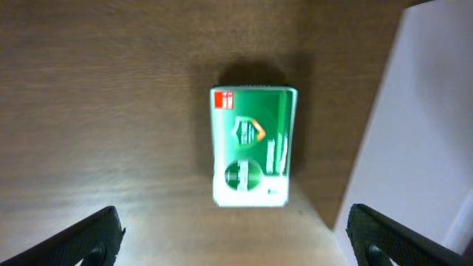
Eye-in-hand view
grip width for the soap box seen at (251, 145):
0.054 m
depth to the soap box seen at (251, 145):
0.163 m
